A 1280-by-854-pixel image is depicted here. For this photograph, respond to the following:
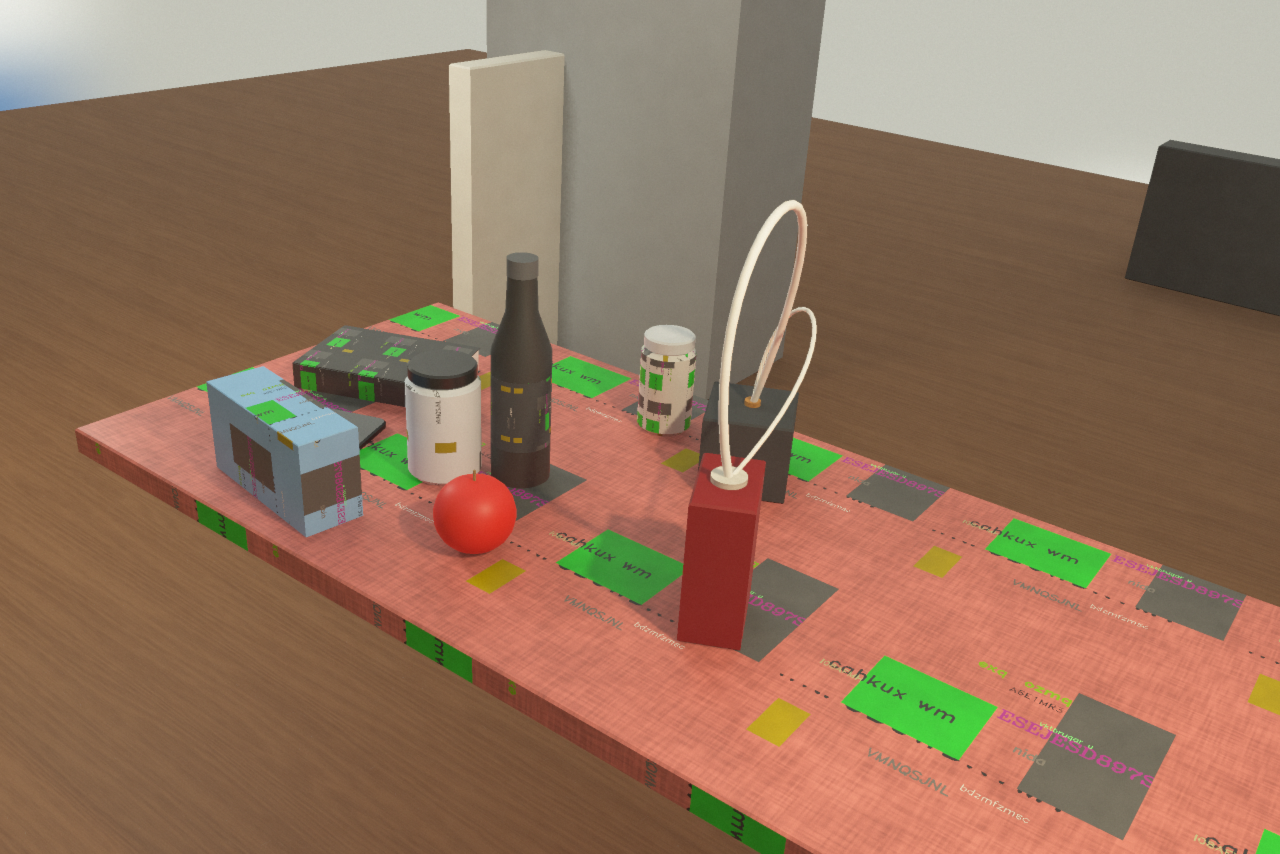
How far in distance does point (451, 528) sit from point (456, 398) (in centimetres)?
15.1

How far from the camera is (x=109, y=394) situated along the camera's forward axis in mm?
2660

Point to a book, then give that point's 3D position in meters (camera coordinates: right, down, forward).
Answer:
(365, 364), at (-0.314, -0.072, 1.328)

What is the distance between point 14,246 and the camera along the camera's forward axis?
3.506 metres

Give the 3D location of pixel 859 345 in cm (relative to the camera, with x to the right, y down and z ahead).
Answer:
(60.1, -22.3, 317.8)

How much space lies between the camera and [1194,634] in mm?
1000

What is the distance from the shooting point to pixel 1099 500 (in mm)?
2475

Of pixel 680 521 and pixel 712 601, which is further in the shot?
pixel 680 521

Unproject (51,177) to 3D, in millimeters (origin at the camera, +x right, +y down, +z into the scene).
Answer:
(-2117, -897, 4171)

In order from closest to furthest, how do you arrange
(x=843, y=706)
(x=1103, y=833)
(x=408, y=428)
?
(x=1103, y=833)
(x=843, y=706)
(x=408, y=428)

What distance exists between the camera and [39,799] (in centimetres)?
157.0

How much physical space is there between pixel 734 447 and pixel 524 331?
0.235m

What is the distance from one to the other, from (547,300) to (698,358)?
0.444 meters

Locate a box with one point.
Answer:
[286, 449]

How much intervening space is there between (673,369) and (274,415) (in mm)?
412

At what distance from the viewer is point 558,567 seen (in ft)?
3.404

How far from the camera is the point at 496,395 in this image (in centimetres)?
112.2

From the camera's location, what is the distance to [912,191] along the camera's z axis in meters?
4.667

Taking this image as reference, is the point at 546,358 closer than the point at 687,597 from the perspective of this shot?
No
